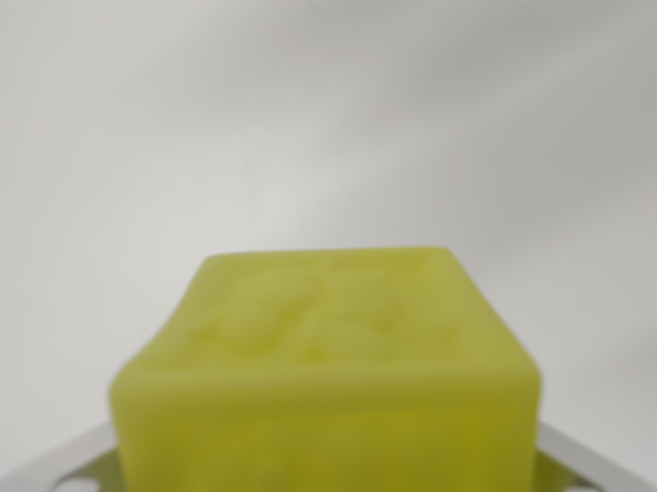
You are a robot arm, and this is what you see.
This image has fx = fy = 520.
What's the spatial distance between the surface at 80,138 and the surface at 535,230? Answer: Just about 32.1cm.
What's the distance to the surface at 80,138 from the camera position? Answer: The camera is 35.6cm from the surface at 80,138.
For the log: distance between the surface at 293,150 and the surface at 601,276? Answer: Around 23.9cm, point to point.
What depth would a depth sensor at the camera report for the surface at 601,276? Answer: It's about 37.9cm away.
